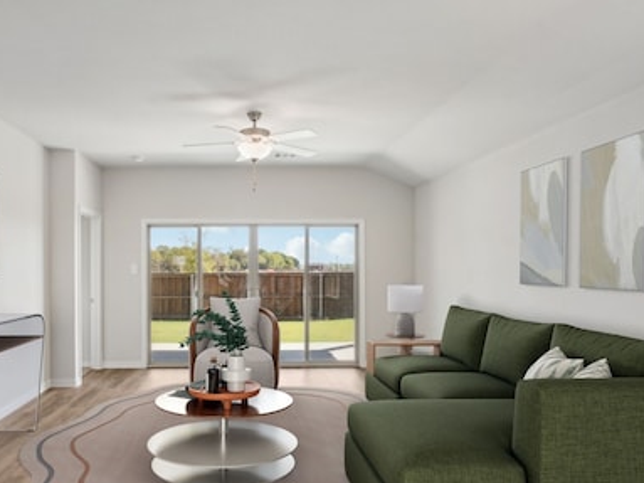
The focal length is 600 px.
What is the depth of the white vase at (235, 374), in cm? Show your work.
Opposite edges: (236, 353), (236, 392)
Actual size ~ 24.9 cm
Apparent size = 392 - 353 = 39 px
Depth = focal length * actual size / apparent size = 600 * 24.9 / 39 = 383.1 cm
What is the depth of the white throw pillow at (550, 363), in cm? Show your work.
Opposite edges: (527, 370), (583, 366)
Actual size ~ 31.8 cm
Apparent size = sqrt((583 - 527)**2 + (370 - 366)**2) = 56 px
Depth = focal length * actual size / apparent size = 600 * 31.8 / 56 = 340.7 cm
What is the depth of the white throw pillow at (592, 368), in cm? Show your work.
Opposite edges: (572, 378), (612, 375)
Actual size ~ 19.8 cm
Apparent size = sqrt((612 - 572)**2 + (378 - 375)**2) = 40 px
Depth = focal length * actual size / apparent size = 600 * 19.8 / 40 = 297.0 cm
